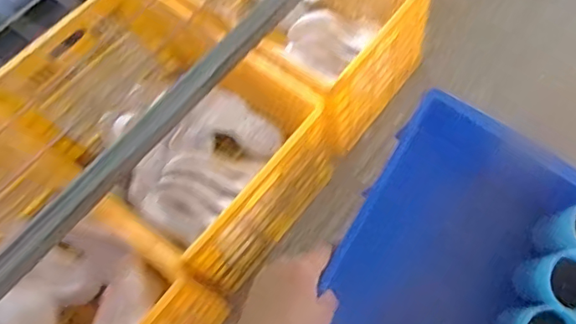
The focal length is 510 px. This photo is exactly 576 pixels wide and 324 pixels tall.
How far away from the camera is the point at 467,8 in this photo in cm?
169.9

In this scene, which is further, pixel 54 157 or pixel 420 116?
pixel 54 157

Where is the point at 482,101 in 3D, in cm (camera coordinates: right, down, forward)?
(60.2, -18.7, 149.6)

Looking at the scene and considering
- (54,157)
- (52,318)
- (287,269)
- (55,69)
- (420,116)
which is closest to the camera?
(287,269)

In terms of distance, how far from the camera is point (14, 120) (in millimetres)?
1415

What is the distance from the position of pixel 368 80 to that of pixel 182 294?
67.8 centimetres

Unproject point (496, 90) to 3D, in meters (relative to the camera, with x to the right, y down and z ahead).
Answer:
(0.702, -0.240, 1.619)

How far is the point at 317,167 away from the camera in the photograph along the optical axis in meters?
1.393

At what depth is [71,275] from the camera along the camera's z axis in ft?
4.553

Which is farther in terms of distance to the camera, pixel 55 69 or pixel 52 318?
pixel 55 69

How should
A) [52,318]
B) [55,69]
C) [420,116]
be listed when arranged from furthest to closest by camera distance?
[55,69] > [52,318] > [420,116]

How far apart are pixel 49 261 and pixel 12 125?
350 millimetres

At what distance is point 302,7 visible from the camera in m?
1.629

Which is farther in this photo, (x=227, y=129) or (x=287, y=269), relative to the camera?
(x=227, y=129)

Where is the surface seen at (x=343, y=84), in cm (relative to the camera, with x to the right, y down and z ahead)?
(13.7, -18.5, 120.9)

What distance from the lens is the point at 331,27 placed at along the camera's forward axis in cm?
156.0

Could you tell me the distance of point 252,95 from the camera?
1.541m

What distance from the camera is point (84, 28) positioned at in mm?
1388

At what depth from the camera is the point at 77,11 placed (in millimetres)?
1349

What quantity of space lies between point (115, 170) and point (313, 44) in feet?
3.324

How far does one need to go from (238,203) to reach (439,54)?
90.4 centimetres

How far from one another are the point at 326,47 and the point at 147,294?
0.843 meters

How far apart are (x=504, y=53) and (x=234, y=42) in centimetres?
122.2
